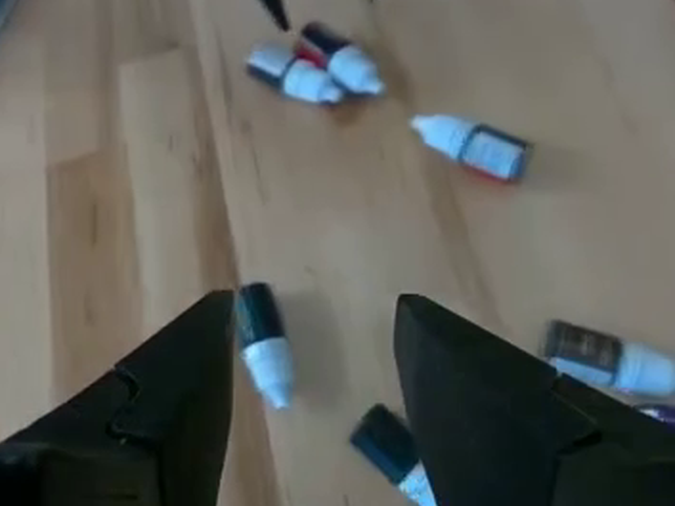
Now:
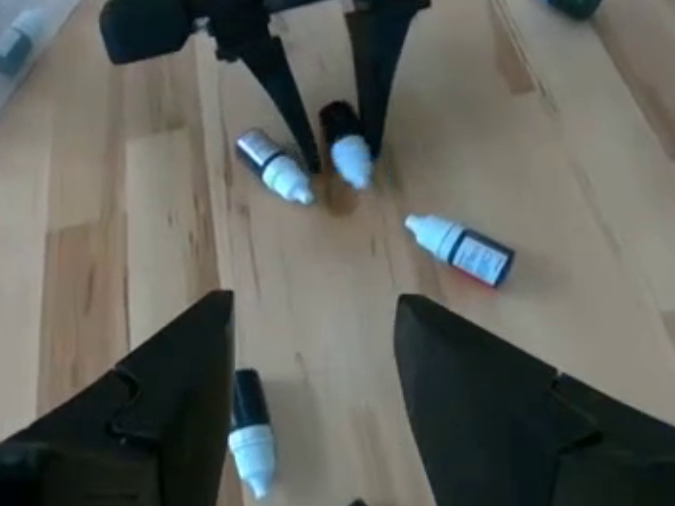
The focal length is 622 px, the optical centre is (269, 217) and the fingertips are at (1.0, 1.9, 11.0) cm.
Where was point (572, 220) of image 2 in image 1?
[590, 107]
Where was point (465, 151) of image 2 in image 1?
[474, 44]
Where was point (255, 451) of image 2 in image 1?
[271, 364]
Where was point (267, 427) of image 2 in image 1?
[283, 340]
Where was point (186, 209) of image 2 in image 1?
[186, 131]
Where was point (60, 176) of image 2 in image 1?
[54, 108]
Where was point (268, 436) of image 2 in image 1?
[285, 348]
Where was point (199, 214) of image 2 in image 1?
[200, 136]
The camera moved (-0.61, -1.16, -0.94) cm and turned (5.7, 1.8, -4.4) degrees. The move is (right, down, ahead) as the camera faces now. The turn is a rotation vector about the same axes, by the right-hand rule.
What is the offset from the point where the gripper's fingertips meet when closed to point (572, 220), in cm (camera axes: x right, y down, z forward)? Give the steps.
In image 1: (590, 107)
Lens distortion: small
With the camera's turn undone = (590, 107) rotated by (-5.7, -1.8, 4.4) degrees = (567, 195)
Parallax in y = 195 - 220 = -25 px
Pixels from centre = 195 - 217 = -22 px
Depth = (focal length · move down - pixels from centre · move ahead) / parallax = (622 · (-1.16) - (-22) · (-0.94)) / (-25) = (-721.52 - 20.68) / (-25) = -742.2 / (-25) = 29.7 cm
Right of the camera = (x - centre x) · depth / focal length = (572 - 269) · 29.7 / 622 = 14.5 cm
Down from the camera = (y - centre y) · depth / focal length = (220 - 217) · 29.7 / 622 = 0.1 cm
Offset = (right, down, depth) - fingertips = (14.5, 0.1, 29.7) - (1.0, 1.9, 11.0) = (13.5, -1.8, 18.7) cm
Between the fingers? no
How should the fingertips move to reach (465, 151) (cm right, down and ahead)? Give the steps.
In image 1: (474, 44)
Lens distortion: small
With the camera's turn undone = (474, 44) rotated by (-5.7, -1.8, 4.4) degrees = (458, 125)
Parallax in y = 125 - 151 = -26 px
Pixels from centre = 125 - 217 = -92 px
Depth = (focal length · move down - pixels from centre · move ahead) / parallax = (622 · (-1.16) - (-92) · (-0.94)) / (-26) = (-721.52 - 86.48) / (-26) = -808 / (-26) = 31.1 cm
Right of the camera = (x - centre x) · depth / focal length = (465 - 269) · 31.1 / 622 = 9.8 cm
Down from the camera = (y - centre y) · depth / focal length = (151 - 217) · 31.1 / 622 = -3.3 cm
Offset = (right, down, depth) - fingertips = (9.8, -3.3, 31.1) - (1.0, 1.9, 11.0) = (8.8, -5.2, 20.1) cm
Between the fingers? no
